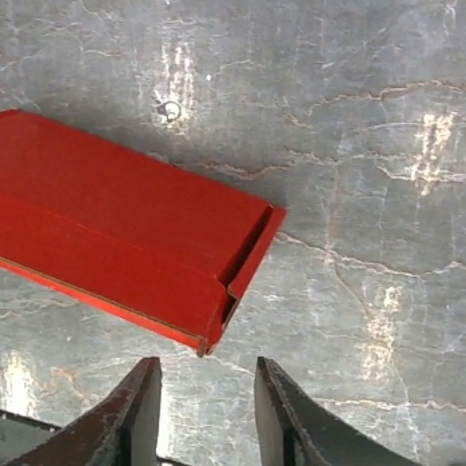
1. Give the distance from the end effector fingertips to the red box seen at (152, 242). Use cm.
4.4 cm
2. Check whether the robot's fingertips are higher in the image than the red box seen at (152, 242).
no
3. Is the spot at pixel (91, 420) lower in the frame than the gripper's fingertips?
yes
